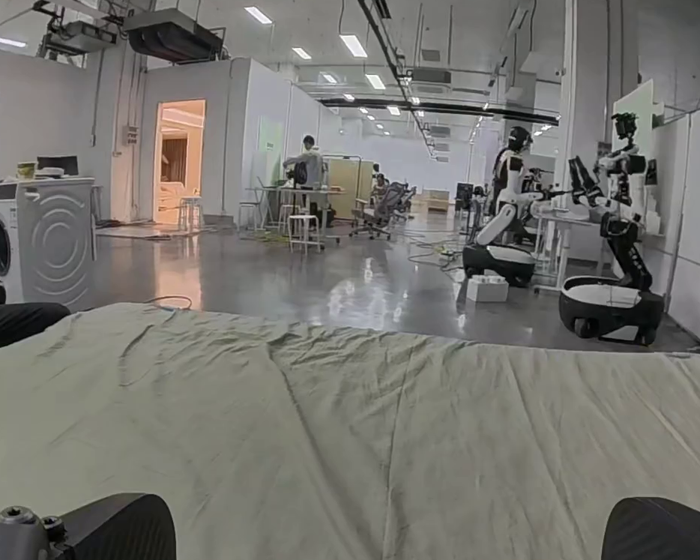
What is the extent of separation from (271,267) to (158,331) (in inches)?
138.74

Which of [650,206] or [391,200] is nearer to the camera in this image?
[650,206]

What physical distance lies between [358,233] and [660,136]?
466.1 cm

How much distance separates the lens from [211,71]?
6780mm

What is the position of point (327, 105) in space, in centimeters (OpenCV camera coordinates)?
(-45.6, -317.6, 738.5)

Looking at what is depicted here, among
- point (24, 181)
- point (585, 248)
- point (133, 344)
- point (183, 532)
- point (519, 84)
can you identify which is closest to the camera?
point (183, 532)

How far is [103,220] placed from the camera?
6621 mm

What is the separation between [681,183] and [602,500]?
140.42 inches

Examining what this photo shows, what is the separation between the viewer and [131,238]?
19.450 feet

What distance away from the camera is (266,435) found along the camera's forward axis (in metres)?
0.568

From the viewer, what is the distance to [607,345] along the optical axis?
237.2 cm

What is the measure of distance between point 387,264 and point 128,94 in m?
5.686

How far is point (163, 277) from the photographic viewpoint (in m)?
3.876

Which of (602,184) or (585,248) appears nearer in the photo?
(602,184)

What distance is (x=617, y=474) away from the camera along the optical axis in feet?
1.534

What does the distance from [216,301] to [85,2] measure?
621.4cm

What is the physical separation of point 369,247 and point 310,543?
5.518 metres

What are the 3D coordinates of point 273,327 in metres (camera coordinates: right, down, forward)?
(-0.184, 0.115, 1.018)

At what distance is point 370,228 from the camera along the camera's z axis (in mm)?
6682

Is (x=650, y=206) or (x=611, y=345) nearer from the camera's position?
(x=611, y=345)

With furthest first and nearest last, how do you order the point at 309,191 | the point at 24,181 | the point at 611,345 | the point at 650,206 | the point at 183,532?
the point at 309,191 > the point at 650,206 > the point at 611,345 > the point at 24,181 > the point at 183,532

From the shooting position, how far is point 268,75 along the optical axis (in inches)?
280.58

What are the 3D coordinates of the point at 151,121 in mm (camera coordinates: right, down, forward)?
(-3670, -2900, 7000)
